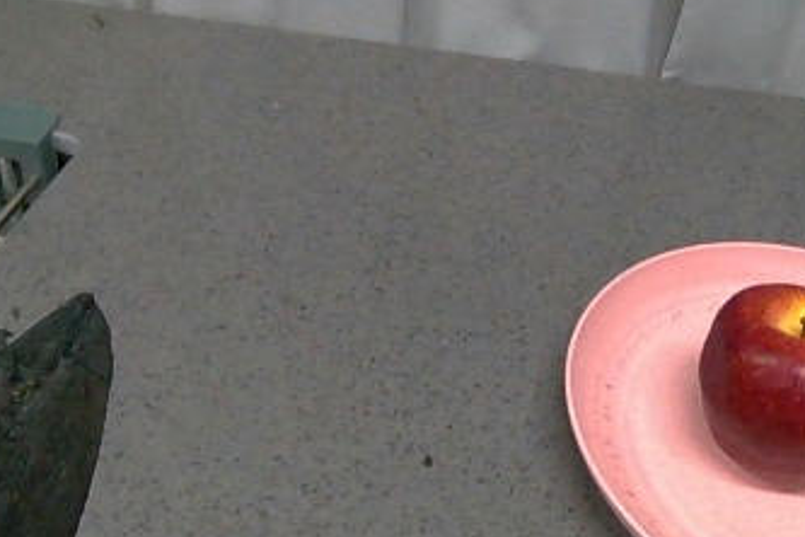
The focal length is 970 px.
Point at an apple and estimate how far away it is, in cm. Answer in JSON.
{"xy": [791, 364], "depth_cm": 38.8}
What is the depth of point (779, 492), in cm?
41.9
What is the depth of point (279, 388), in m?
0.461
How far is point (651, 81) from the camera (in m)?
0.739
